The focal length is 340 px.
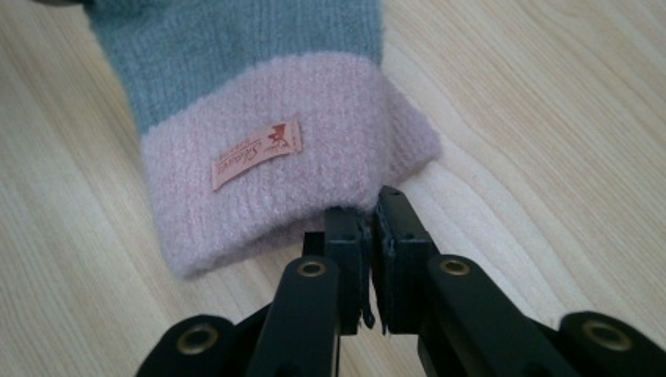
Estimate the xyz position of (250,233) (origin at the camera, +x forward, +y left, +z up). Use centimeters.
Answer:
(9.9, 2.4, -1.3)

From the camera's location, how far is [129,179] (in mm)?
162

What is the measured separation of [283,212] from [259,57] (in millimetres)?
75

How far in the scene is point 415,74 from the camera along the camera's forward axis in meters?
0.183

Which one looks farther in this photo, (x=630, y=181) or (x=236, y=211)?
(x=630, y=181)

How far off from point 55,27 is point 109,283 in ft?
0.452

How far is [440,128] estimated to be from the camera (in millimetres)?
177

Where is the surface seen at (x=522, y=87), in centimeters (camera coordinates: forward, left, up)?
(18.6, -10.4, 5.5)

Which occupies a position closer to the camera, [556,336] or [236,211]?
[556,336]

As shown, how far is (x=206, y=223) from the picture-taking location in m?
0.106

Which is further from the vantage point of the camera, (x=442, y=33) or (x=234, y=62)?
(x=442, y=33)

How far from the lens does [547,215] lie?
16.9 centimetres

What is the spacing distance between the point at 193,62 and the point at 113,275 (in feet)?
0.330

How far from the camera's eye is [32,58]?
0.174 m

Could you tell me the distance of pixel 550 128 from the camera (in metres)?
0.181

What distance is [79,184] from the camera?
160 millimetres

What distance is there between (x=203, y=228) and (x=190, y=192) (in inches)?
0.56
